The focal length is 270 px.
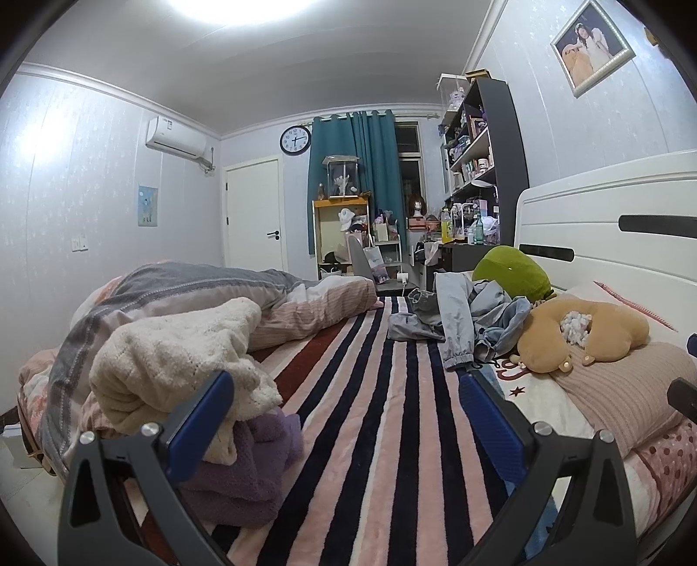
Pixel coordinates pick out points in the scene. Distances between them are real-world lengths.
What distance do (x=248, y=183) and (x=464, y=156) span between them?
2688 mm

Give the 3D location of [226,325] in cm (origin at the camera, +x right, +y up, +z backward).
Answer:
(-13.4, -3.5, -27.5)

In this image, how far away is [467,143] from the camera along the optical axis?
69.84 inches

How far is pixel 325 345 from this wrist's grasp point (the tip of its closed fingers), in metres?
0.721

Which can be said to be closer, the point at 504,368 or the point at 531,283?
the point at 504,368

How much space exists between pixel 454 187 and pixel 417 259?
0.853 meters

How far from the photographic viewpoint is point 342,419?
0.461 metres

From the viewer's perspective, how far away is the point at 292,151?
9.999 ft

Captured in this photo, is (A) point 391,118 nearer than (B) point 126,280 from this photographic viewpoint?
No

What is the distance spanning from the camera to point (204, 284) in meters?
0.542

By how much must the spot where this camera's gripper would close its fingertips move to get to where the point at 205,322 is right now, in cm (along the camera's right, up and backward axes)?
(-16.1, 0.2, -14.4)

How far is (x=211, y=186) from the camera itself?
121.48 inches

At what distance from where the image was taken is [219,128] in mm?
2880

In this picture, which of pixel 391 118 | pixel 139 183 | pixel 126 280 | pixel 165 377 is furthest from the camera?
pixel 391 118

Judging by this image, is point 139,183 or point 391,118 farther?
point 391,118

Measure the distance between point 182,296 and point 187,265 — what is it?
0.521ft

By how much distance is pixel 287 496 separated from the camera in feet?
0.902

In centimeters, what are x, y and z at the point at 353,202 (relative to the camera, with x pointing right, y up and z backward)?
(7.8, 101.9, -285.0)

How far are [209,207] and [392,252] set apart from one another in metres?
2.464

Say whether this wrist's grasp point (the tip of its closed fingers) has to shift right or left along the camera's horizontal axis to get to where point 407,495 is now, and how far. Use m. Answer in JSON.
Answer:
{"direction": "right", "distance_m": 0.081}

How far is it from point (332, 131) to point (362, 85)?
2.409ft

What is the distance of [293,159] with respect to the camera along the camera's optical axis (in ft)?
10.076

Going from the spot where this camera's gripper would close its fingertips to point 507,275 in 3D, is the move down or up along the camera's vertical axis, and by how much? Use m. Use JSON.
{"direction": "up", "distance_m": 0.103}

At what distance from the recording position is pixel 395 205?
2905mm

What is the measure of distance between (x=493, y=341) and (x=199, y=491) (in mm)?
732

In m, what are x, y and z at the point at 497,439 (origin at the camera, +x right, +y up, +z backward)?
(0.054, -0.052, -0.074)

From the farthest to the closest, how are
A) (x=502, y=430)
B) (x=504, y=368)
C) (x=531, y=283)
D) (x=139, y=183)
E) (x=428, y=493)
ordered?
(x=139, y=183), (x=531, y=283), (x=504, y=368), (x=428, y=493), (x=502, y=430)
